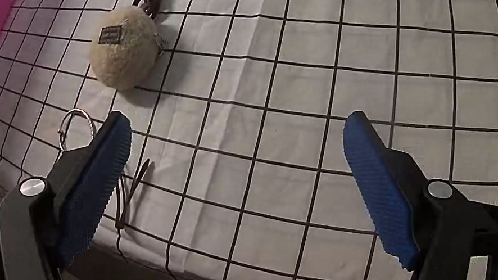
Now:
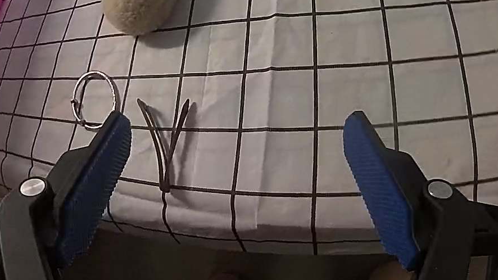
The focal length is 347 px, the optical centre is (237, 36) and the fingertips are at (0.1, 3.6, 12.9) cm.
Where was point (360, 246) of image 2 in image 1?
out of view
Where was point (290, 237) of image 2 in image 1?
out of view
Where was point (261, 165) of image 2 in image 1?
[194, 227]
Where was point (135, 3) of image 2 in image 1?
[115, 66]
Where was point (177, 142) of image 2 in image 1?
[135, 191]
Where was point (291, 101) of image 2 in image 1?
[228, 183]
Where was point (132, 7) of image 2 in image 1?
[113, 69]
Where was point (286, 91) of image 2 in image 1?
[227, 173]
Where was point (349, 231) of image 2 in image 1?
out of view
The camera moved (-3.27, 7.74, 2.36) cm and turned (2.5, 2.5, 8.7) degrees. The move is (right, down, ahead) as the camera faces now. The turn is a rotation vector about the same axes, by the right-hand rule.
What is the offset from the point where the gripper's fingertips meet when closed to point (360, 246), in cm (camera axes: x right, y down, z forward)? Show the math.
In image 1: out of view, so can't triangulate
Depth ~ 16.8 cm
Right of the camera ~ 7.2 cm
Down from the camera ~ 12.4 cm
From the fingertips = (right, down, depth) - fingertips = (7.2, 12.4, 16.8) - (0.1, 3.6, 12.9) = (7.1, 8.8, 3.9) cm
If I closed now, would that point be between the fingertips? no
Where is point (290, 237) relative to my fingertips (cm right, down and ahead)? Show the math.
In image 1: out of view, so can't triangulate
Depth ~ 17.7 cm
Right of the camera ~ 3.1 cm
Down from the camera ~ 11.8 cm
From the fingertips = (right, down, depth) - fingertips = (3.1, 11.8, 17.7) - (0.1, 3.6, 12.9) = (3.0, 8.2, 4.8) cm
If I closed now, would that point be between the fingertips? no
